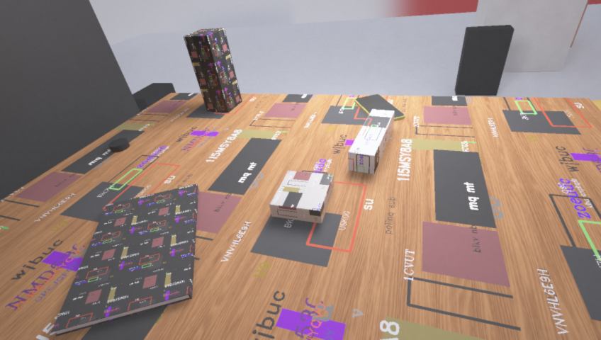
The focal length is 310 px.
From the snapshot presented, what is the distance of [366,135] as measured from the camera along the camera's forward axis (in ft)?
1.858

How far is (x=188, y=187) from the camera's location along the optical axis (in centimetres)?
55.0

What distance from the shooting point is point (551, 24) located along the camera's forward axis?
2.093m

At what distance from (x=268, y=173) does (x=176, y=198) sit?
16.7 cm

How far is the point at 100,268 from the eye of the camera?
420 millimetres

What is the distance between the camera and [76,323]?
1.171 feet

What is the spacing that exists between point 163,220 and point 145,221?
30 mm

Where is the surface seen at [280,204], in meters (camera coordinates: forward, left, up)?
(0.461, 0.030, -0.052)

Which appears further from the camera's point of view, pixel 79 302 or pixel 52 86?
pixel 52 86

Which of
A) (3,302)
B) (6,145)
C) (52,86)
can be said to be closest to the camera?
(3,302)

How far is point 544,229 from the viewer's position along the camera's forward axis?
0.399m

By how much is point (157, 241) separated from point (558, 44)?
2.814 meters

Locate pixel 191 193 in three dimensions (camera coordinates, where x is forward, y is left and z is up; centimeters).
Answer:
(53.6, 19.0, -4.0)

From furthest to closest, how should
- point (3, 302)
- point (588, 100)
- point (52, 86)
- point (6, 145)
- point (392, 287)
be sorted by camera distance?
point (52, 86) → point (6, 145) → point (588, 100) → point (3, 302) → point (392, 287)

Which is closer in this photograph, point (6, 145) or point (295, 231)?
point (295, 231)

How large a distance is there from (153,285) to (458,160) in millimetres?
515

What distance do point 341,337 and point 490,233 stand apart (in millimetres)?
242

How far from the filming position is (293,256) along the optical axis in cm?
41.2

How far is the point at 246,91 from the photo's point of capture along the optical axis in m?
2.674

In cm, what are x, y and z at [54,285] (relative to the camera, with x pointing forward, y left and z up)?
(41.8, 33.7, -15.8)

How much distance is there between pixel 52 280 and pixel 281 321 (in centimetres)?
33.6

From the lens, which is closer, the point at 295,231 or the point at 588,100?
the point at 295,231

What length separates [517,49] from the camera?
2.234m
